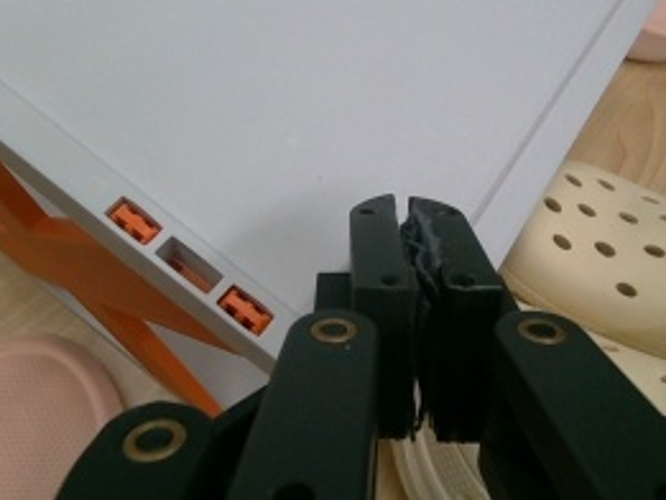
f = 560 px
(1) How far away from the viewer does the spot at (218, 197) sit? No need to be exact. Answer in a sentence.
Solution: I'd estimate 0.12 metres.
(2) Depth ordering question: the spot at (565, 195) in front of the spot at (113, 271) relative to the camera?
Solution: no
(3) How far back from the lens is the spot at (54, 151)? No need to be exact. Tell me briefly.
Solution: Somewhere near 0.12 metres.
(4) In three-dimensional space, how far apart are the spot at (113, 271) and the spot at (253, 19)? No need to be exact. Answer in a sentence.
Solution: I'd say 0.08 metres.
(5) How far away from the viewer does the white lidded box seen at (253, 57) sit? No need to be exact. Answer in a sentence.
Solution: I'd say 0.14 metres.
(6) What's the camera's distance to the spot at (381, 317)? No need to be exact. Answer in a sentence.
Solution: The spot at (381, 317) sits about 0.08 metres away.
